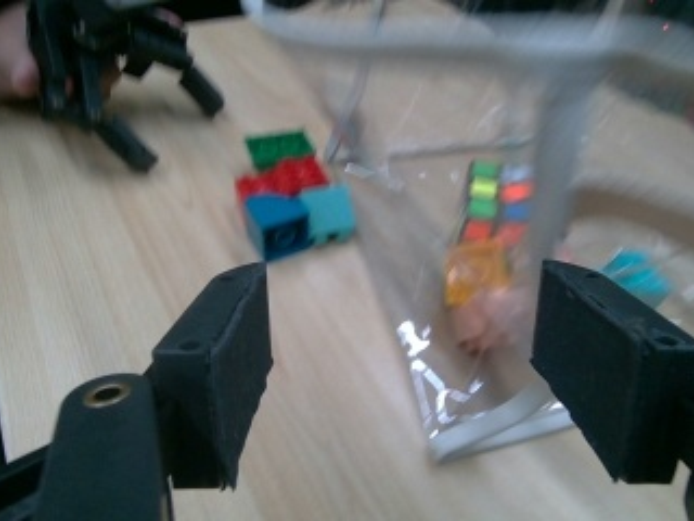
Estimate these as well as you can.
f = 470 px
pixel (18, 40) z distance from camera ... 32.9 centimeters
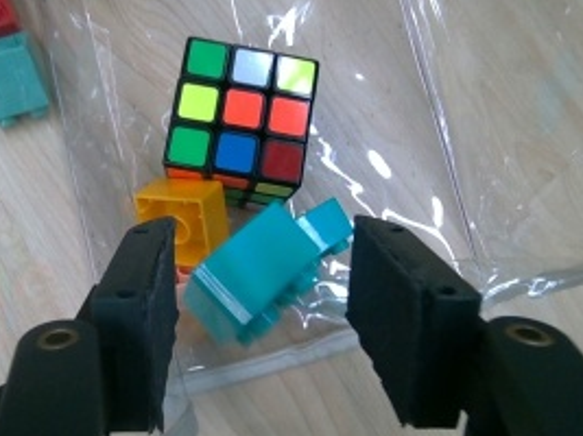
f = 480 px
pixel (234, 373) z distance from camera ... 23.1 centimeters
